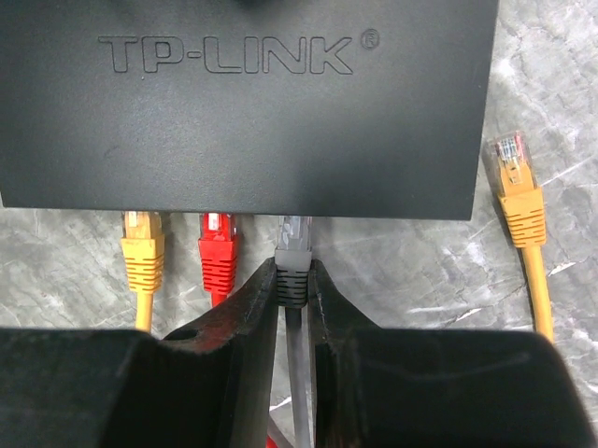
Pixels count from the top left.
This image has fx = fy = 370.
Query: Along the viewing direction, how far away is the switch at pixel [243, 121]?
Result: 0.116 meters
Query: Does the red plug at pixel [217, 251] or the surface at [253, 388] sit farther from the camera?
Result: the red plug at pixel [217, 251]
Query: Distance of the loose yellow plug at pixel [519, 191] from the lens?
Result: 0.129 meters
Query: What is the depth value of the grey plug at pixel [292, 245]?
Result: 0.134 meters
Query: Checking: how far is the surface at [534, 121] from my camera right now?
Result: 0.134 meters
